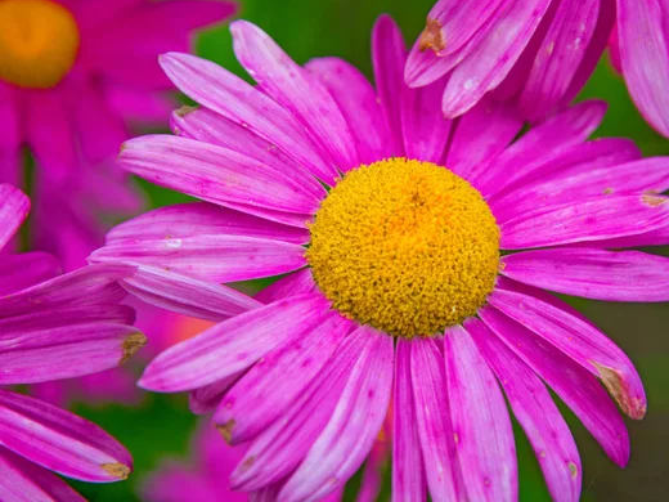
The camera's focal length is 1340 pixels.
What's your best estimate of how long the pink petal at (210, 255) is? [meters] Digits only.
0.022
Tell me how wide the flower disc floret at (405, 246) is. [meters] Digits only.
0.020
